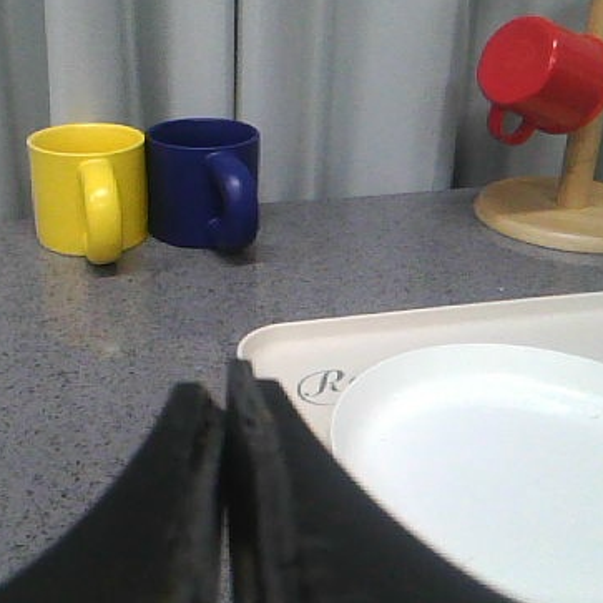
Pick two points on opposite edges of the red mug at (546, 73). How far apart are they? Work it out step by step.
Physical size ≈ 8.8 cm
Edge pixels: (534, 15), (560, 133)
Size in the image = sqrt((560 - 534)^2 + (133 - 15)^2) = 121 px
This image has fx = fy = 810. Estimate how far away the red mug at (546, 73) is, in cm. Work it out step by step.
Depth = focal length * physical size / size in the image = 810 * 8.8 / 121 = 58.9 cm
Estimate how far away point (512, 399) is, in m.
0.433
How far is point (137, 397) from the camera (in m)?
0.440
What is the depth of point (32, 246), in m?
0.634
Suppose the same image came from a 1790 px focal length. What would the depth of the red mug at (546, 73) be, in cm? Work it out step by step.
Depth = focal length * physical size / size in the image = 1790 * 8.8 / 121 = 130.2 cm
